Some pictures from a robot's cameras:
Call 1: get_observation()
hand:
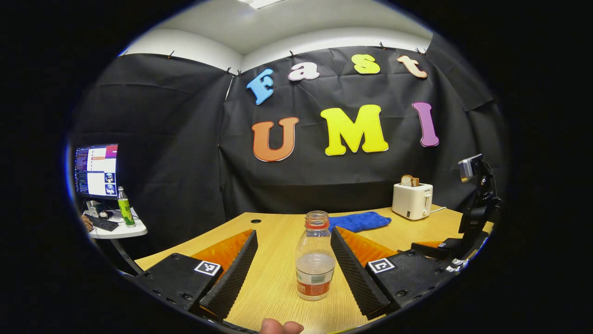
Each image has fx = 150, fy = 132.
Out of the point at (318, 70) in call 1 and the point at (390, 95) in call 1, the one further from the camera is the point at (318, 70) in call 1.
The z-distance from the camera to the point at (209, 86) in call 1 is 83.8 centimeters.
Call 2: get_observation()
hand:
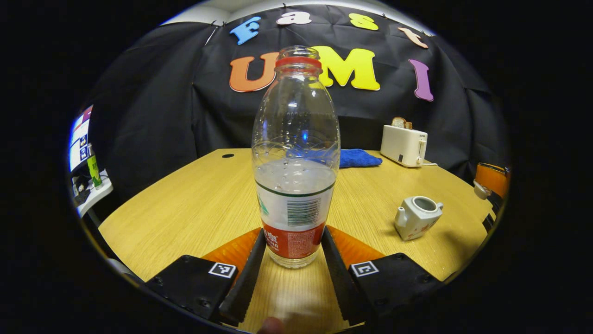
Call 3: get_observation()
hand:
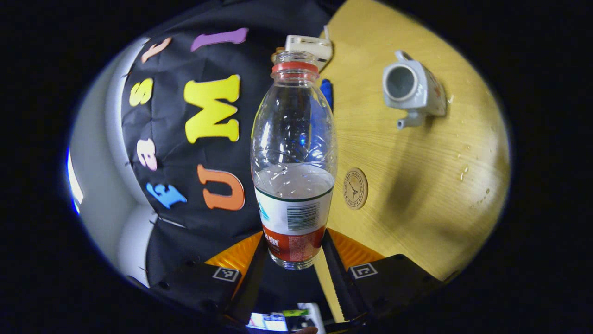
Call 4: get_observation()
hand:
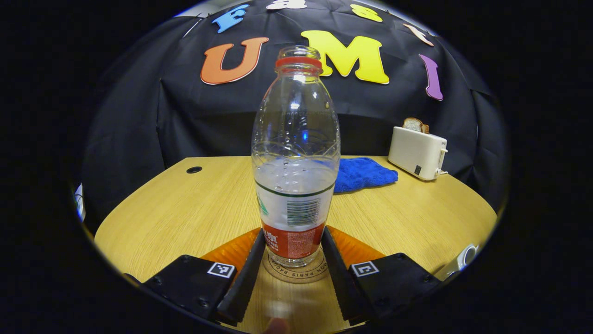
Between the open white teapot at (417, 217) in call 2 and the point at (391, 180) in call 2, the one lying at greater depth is the point at (391, 180) in call 2.
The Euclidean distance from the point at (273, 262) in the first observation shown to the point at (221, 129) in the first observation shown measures 95.2 centimeters.
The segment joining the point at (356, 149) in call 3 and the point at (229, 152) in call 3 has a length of 53.1 centimeters.
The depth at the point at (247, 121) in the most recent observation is 49.2 centimeters.
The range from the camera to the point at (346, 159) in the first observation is 67.4 centimeters.
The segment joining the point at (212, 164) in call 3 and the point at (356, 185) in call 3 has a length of 61.1 centimeters.
